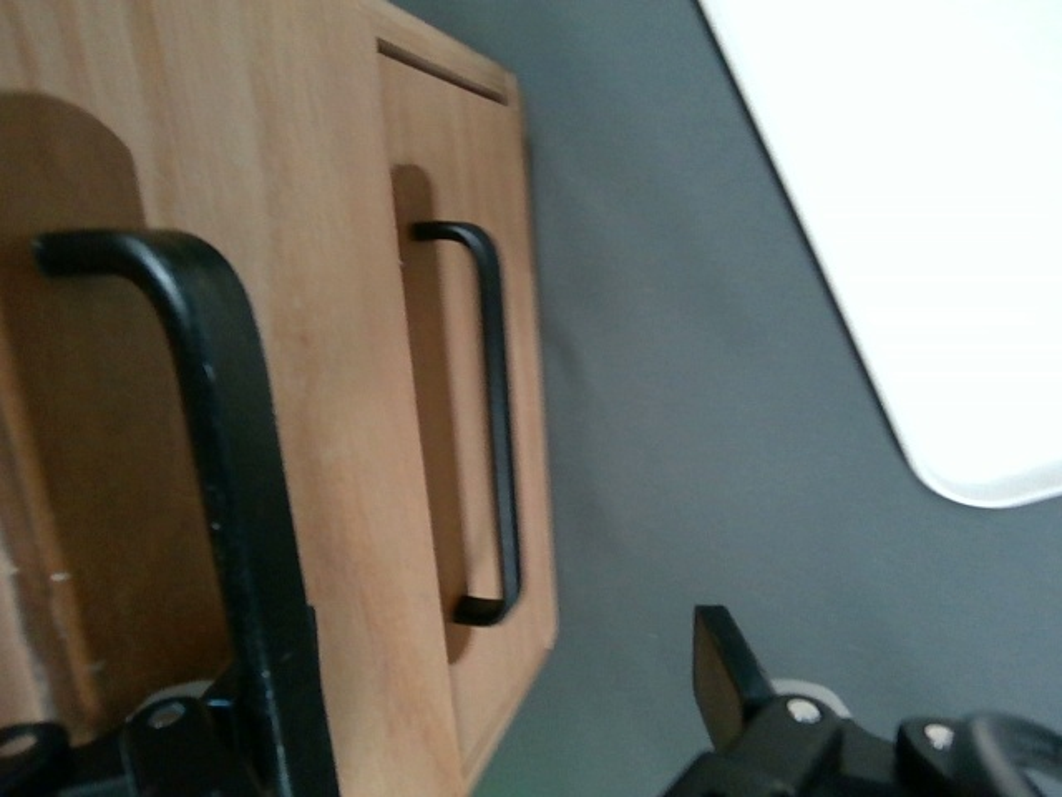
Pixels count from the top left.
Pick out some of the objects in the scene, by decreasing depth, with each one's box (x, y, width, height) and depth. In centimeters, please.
white tray: [700, 0, 362, 506]; 29.2 cm
wooden cabinet: [0, 0, 556, 795]; 17.0 cm

